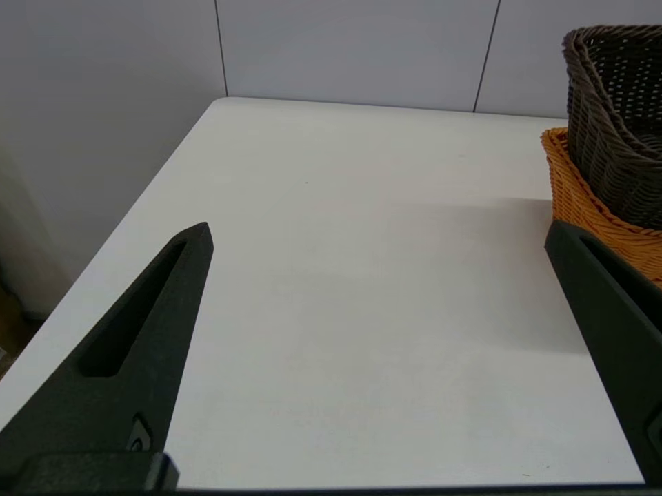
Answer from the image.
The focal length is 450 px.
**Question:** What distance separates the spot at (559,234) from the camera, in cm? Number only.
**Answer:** 11.3

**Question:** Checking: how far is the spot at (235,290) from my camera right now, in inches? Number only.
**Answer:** 15.3

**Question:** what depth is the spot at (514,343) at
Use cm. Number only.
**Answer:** 35.3

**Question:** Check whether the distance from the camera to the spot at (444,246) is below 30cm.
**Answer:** no

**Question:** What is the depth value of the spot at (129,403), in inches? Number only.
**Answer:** 2.9

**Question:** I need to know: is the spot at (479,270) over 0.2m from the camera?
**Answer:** yes

